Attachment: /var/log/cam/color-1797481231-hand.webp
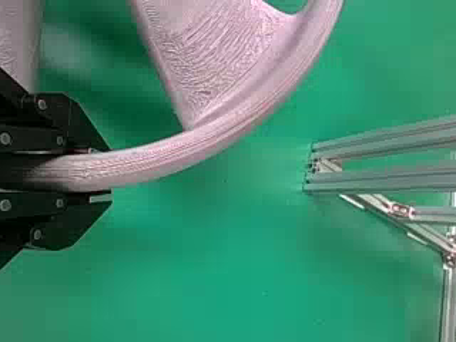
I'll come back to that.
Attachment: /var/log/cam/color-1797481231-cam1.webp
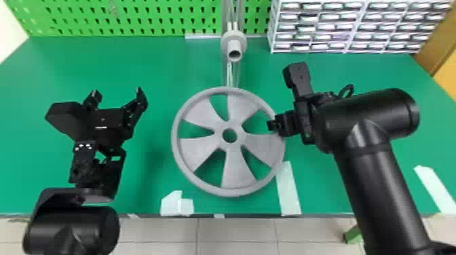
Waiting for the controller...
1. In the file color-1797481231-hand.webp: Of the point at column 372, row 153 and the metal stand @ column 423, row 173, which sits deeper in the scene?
The point at column 372, row 153.
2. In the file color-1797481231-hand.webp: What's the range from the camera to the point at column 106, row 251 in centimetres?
23.6 cm.
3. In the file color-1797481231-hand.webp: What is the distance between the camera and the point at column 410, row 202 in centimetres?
50.1 cm.
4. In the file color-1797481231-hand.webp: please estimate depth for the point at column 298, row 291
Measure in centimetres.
34.2 cm.
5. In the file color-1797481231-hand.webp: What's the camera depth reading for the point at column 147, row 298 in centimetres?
25.0 cm.
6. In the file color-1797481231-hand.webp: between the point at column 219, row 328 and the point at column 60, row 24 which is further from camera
The point at column 219, row 328.
